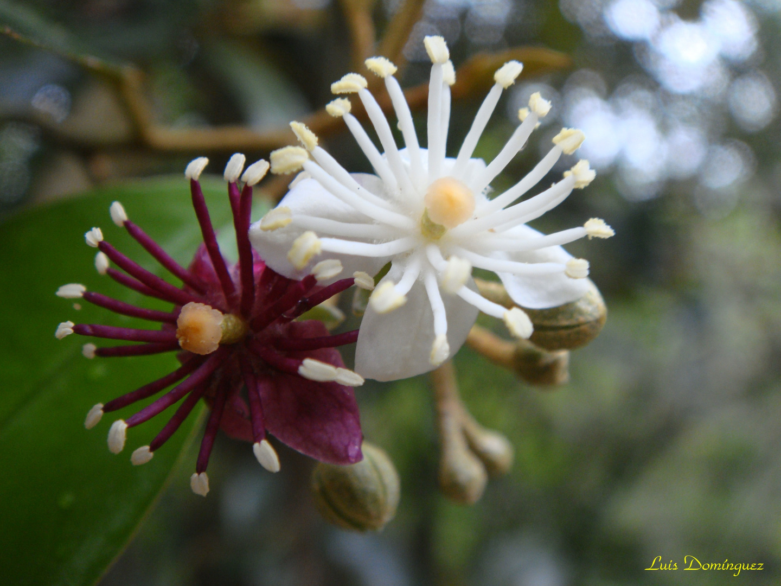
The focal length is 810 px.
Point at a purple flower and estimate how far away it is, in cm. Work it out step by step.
Pixel: (229, 342)
Opposite edges: (93, 229), (355, 461)
Apparent span = √((355 − 93)² + (461 − 229)²) = 350 px
Physical span ≈ 2.0 cm
Depth = focal length × physical span ÷ apparent span = 810 × 2.0 ÷ 350 = 4.6 cm
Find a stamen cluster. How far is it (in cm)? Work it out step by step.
Pixel: (428, 221)
Opposite edges: (271, 171), (587, 262)
Apparent span = √((587 − 271)² + (262 − 171)²) = 329 px
Physical span ≈ 1.8 cm
Depth = focal length × physical span ÷ apparent span = 810 × 1.8 ÷ 329 = 4.4 cm
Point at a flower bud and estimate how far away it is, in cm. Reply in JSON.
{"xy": [358, 491], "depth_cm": 5.0}
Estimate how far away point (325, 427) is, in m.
0.04
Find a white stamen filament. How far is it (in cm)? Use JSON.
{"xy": [435, 123], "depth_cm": 4.7}
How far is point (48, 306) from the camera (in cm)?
5.8
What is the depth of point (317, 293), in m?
0.04
